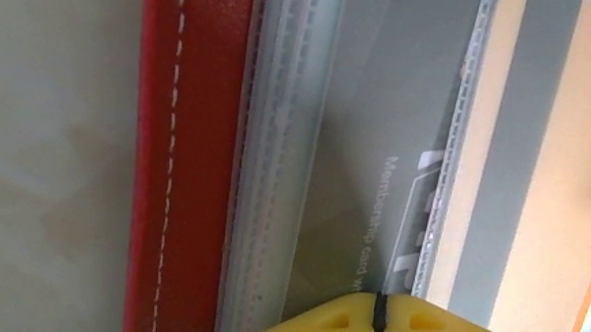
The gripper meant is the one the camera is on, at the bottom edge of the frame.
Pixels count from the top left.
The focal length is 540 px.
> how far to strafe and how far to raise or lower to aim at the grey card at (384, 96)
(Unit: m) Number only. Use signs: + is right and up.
[+0.001, +0.043]
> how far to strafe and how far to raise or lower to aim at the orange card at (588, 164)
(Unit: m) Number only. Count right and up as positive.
[+0.041, +0.019]
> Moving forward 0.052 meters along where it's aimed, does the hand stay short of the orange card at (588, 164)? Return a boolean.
false
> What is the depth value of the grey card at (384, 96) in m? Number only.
0.074
